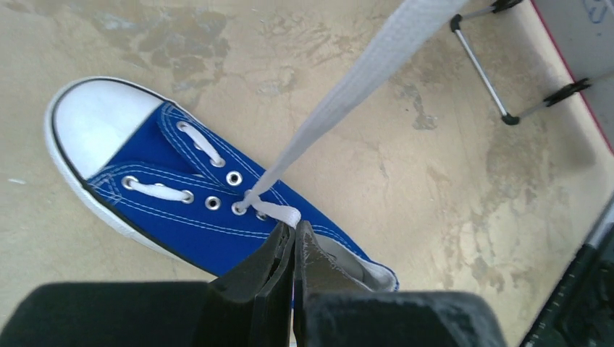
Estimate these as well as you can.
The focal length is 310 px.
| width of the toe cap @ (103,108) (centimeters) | 5.8 |
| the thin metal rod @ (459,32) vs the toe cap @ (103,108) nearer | toe cap |
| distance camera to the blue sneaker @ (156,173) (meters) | 0.195 |
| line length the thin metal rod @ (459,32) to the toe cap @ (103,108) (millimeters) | 404 |
